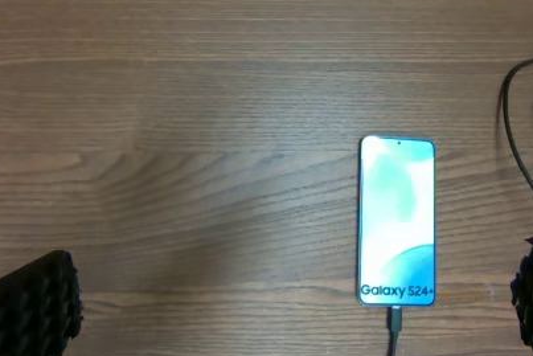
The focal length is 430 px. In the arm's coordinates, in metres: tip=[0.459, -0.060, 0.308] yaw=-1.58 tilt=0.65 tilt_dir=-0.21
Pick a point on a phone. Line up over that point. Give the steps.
Phone: at (397, 246)
Going straight down, the gripper lands at: (232, 217)
Offset right in the image ≈ 0.155 m
Offset up in the image ≈ -0.026 m
Image right, in the arm's axes = (cos(yaw), sin(yaw)) = (cos(-1.58), sin(-1.58)) = (-0.009, -1.000)
Image up, in the arm's axes = (-sin(yaw), cos(yaw)) = (1.000, -0.009)
Move = offset right · image right + offset up · image up = 0.155 · (-0.009, -1.000) + (-0.026) · (1.000, -0.009) = (-0.027, -0.155) m
New position = tip + move = (0.459, -0.060) + (-0.027, -0.155) = (0.432, -0.215) m
Distance to move = √((-0.027)² + (-0.155)²) = 0.157 m
Lined up to begin with (within 0.02 m)? 0.157 ≥ 0.02, so no
